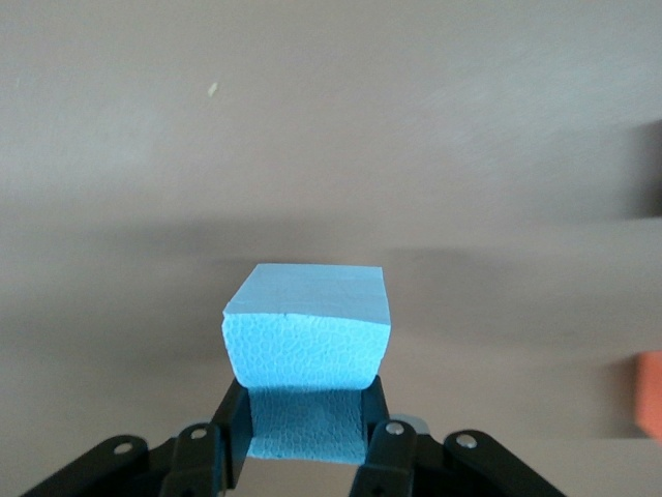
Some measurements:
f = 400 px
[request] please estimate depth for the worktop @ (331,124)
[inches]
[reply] ~11.1 inches
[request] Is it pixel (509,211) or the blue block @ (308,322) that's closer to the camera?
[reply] the blue block @ (308,322)
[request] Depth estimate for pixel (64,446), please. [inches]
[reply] ~13.7 inches
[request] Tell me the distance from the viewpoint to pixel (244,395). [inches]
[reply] ~5.7 inches
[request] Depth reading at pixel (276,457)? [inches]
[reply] ~5.8 inches
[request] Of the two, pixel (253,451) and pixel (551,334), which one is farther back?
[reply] pixel (551,334)
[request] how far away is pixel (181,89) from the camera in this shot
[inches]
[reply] ~11.2 inches
